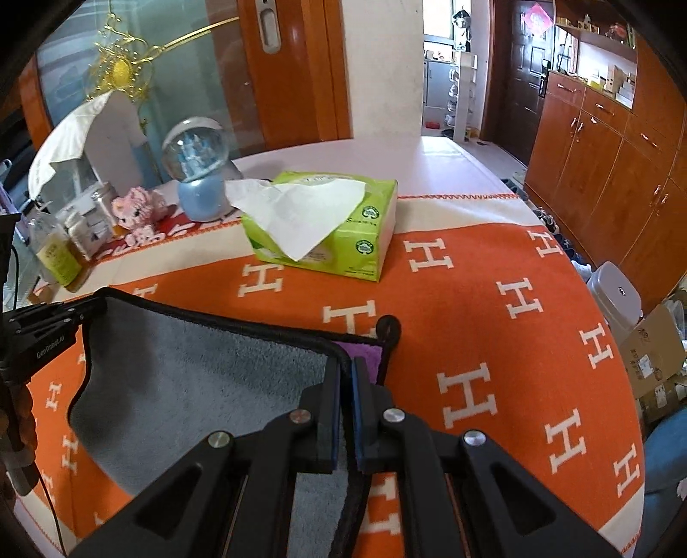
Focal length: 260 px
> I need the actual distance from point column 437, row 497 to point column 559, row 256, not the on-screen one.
Approx. 33.8 centimetres.
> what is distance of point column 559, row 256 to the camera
Approx. 24.9 centimetres.
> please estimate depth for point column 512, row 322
Approx. 20.7 centimetres.
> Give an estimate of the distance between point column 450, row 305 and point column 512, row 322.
Approx. 6.4 centimetres.
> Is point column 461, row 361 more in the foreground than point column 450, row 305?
Yes.
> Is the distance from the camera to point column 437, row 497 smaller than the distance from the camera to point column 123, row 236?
Yes.
